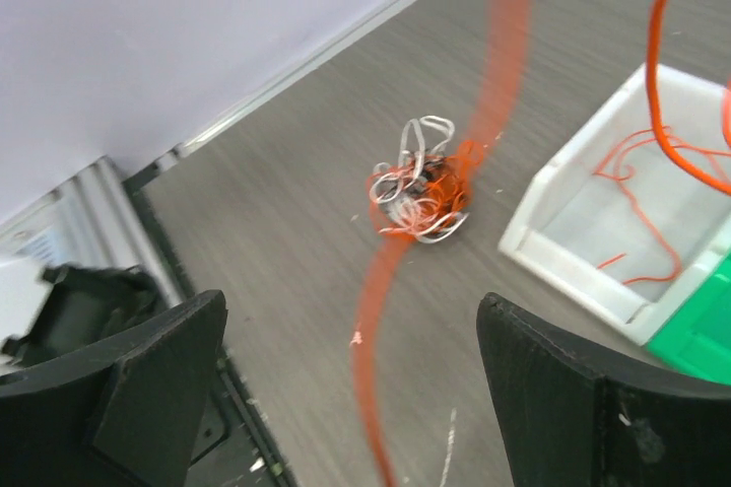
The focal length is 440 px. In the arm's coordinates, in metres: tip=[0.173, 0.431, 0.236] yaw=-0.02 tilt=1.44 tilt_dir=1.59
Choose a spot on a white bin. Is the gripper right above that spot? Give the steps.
White bin: at (572, 286)
Spot straight below the gripper: (420, 422)
Gap right in the image ≈ 0.120 m
Gap up in the image ≈ 0.080 m
Image right, in the arm's axes = (cos(yaw), sin(yaw)) = (cos(-0.02), sin(-0.02)) = (1.000, -0.020)
Image up, in the arm's axes = (-sin(yaw), cos(yaw)) = (0.020, 1.000)
Move = gap right × image right + gap up × image up = 0.120 × (1.000, -0.020) + 0.080 × (0.020, 1.000) = (0.122, 0.078) m
Target = tip + move = (0.173, 0.431) + (0.122, 0.078) = (0.295, 0.509) m
Length of the move = √(0.122² + 0.078²) = 0.145 m
Lined up (within 0.02 m)? 0.145 ≥ 0.02, so no
